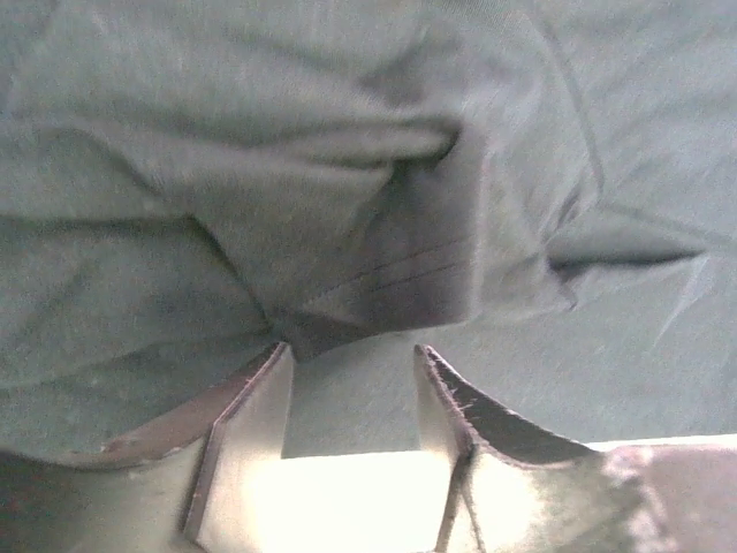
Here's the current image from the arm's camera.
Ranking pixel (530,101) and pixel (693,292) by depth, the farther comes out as pixel (693,292).
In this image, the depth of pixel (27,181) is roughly 12 centimetres.
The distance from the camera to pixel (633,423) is 28 centimetres.
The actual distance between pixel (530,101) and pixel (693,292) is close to 17 centimetres.
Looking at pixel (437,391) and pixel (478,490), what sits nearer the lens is pixel (478,490).
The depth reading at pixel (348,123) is 14 centimetres.
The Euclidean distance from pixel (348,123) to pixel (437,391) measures 9 centimetres.
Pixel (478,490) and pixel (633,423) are 28 centimetres apart.
